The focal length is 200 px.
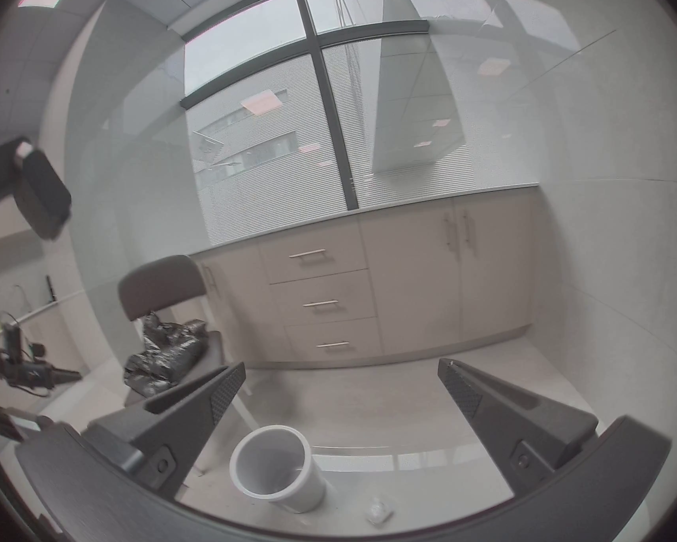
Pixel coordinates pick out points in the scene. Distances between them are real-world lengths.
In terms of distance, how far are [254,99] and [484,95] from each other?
1.411 m

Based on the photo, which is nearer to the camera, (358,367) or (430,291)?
(430,291)

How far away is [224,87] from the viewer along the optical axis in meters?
1.049

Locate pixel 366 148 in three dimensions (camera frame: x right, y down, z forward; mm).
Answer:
(168, -717, 1082)

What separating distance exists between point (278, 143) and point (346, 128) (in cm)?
45.4

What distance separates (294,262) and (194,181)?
1276 mm

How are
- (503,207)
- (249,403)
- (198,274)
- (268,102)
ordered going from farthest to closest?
(268,102) → (249,403) → (198,274) → (503,207)

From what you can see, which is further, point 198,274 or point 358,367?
point 358,367

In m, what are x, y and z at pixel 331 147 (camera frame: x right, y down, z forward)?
(-0.040, -0.755, 1.131)

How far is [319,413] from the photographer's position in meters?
0.807

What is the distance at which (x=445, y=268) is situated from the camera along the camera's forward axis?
2.513 ft

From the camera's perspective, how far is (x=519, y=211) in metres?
0.643

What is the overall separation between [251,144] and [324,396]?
1.580 meters

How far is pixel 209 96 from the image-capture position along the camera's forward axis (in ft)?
3.566

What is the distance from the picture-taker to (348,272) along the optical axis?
83.0 cm

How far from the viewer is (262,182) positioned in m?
1.269

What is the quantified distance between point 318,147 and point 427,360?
1.375 metres

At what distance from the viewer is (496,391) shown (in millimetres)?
56

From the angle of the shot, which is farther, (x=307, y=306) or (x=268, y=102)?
(x=268, y=102)

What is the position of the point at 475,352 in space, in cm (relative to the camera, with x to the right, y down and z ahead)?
(70.7, 42.5, 90.3)

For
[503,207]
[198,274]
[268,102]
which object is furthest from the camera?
[268,102]

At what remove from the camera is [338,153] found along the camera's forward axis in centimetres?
108.5

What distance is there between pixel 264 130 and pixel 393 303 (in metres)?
1.325
